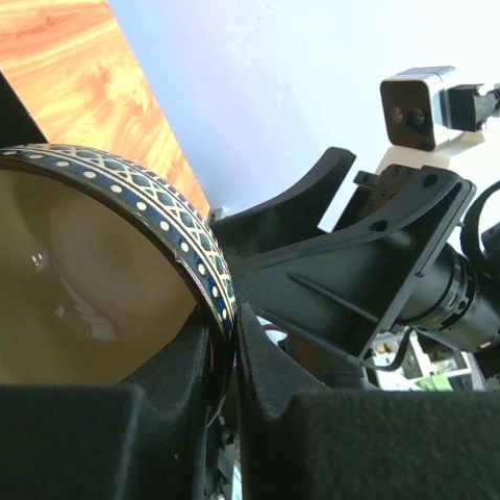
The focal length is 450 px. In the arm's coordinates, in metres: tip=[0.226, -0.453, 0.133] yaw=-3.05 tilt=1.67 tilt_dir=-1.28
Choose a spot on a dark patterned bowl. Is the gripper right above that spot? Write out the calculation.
Dark patterned bowl: pixel (47, 233)
Spot straight below the gripper: (112, 347)
Gap right in the image ≈ -0.044 m
Gap up in the image ≈ 0.014 m
Image right, in the arm's axes = (cos(yaw), sin(yaw)) = (cos(-3.05), sin(-3.05)) = (-0.996, -0.091)
Image up, in the arm's axes = (-sin(yaw), cos(yaw)) = (0.091, -0.996)
Move = gap right × image right + gap up × image up = -0.044 × (-0.996, -0.091) + 0.014 × (0.091, -0.996) = (0.045, -0.010) m
Goal = tip + move = (0.226, -0.453) + (0.045, -0.010) = (0.271, -0.463) m
Length of the move = √(0.045² + (-0.010)²) = 0.046 m
Lined up (within 0.02 m)? 0.046 ≥ 0.02, so no
